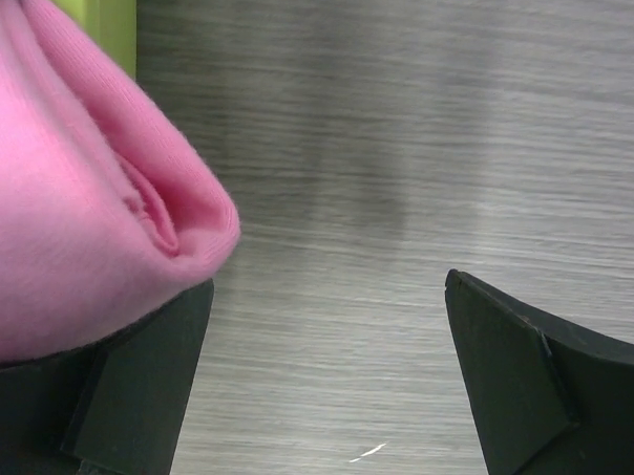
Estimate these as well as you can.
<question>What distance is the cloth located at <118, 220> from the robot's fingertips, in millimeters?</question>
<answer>About 73 mm.</answer>
